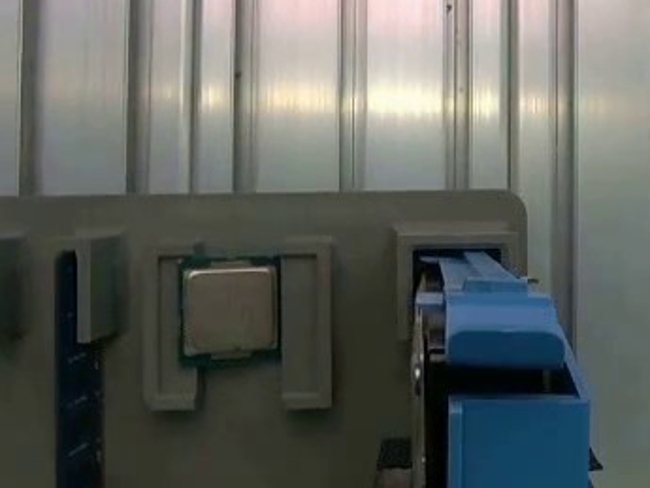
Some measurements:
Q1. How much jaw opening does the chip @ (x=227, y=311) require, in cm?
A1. 3 cm

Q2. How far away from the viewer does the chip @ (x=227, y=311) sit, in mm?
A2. 262 mm

